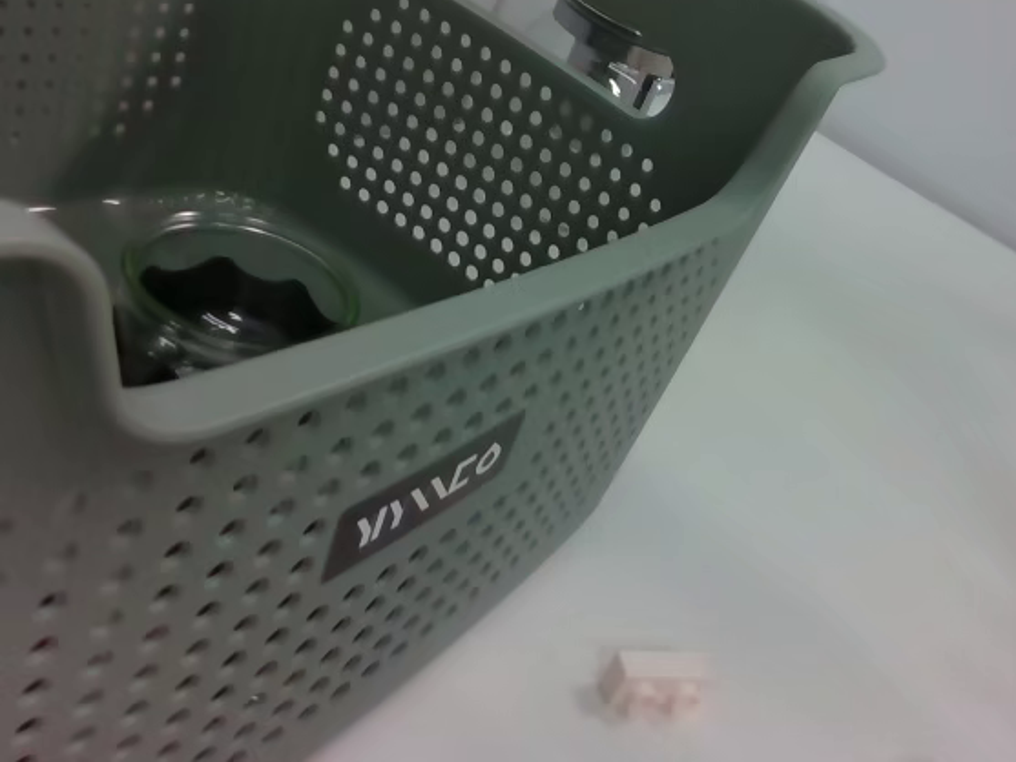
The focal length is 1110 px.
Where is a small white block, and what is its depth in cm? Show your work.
Position in the image: (650, 682)
Endpoints: (597, 682), (702, 688)
Span in the image = √((702 − 597)² + (688 − 682)²) = 105 px
Real span ≈ 3.4 cm
Distance from the camera = focal length × real span / span in the image = 1110 × 3.4 / 105 = 35.9 cm
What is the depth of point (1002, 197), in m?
0.863
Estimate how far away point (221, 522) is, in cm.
18.2
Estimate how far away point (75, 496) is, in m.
0.152
